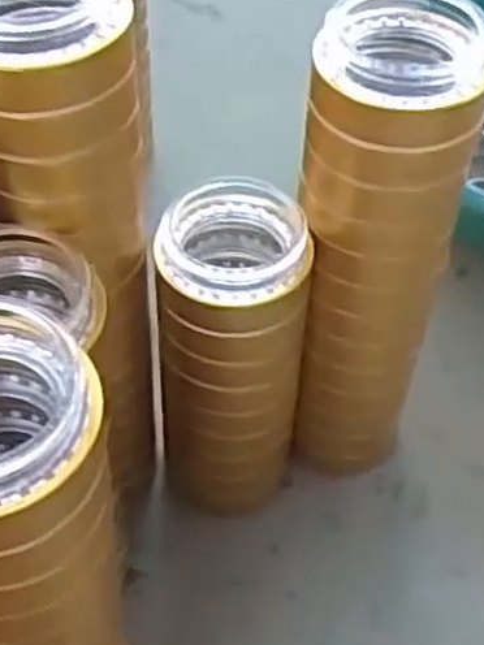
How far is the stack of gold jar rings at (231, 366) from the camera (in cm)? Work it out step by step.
Edges: (231, 180), (231, 515)
True span ≈ 16.7 cm
Apparent span = 515 − 180 = 335 px
Focal length ≈ 920 px
Distance from the camera = focal length × true span / apparent span = 920 × 16.7 / 335 = 45.9 cm
